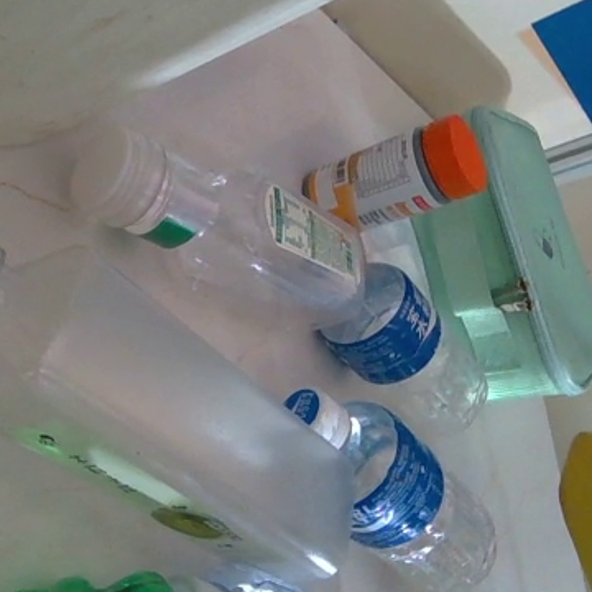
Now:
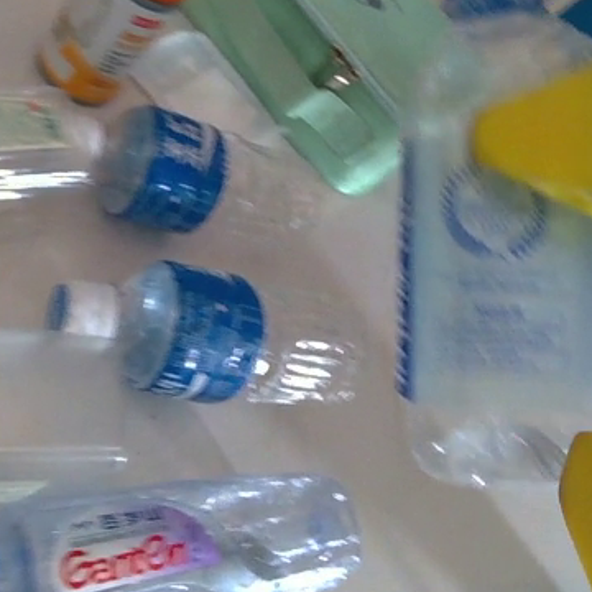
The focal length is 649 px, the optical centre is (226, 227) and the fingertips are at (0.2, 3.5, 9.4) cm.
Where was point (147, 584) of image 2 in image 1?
out of view
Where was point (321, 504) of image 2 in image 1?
out of view
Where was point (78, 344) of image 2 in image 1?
[320, 445]
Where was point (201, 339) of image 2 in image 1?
[402, 490]
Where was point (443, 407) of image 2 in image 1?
out of view
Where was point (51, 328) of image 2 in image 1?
[304, 421]
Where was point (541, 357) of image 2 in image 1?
out of view
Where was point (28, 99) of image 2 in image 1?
[341, 231]
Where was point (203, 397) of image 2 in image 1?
[367, 537]
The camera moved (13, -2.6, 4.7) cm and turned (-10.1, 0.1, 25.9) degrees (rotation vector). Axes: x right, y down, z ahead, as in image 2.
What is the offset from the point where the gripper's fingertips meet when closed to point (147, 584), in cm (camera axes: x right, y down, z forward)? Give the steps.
Same point in image 1: out of view, so can't triangulate
Estimated depth ≈ 21.9 cm
Right of the camera ≈ -2.7 cm
Down from the camera ≈ 12.2 cm
From the fingertips = (right, down, depth) − fingertips = (-2.7, 12.2, 21.9) − (0.2, 3.5, 9.4) = (-2.9, 8.7, 12.5) cm
Between the fingers? no
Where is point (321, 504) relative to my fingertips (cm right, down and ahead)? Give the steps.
Same point in image 1: out of view, so can't triangulate
Estimated depth ≈ 29.6 cm
Right of the camera = (x − centre x) × depth ÷ focal length = (321 − 226) × 29.6 ÷ 649 = 4.3 cm
Down from the camera = (y − centre y) × depth ÷ focal length = (504 − 227) × 29.6 ÷ 649 = 12.6 cm
From the fingertips = (right, down, depth) − fingertips = (4.3, 12.6, 29.6) − (0.2, 3.5, 9.4) = (4.1, 9.1, 20.2) cm
Between the fingers? no
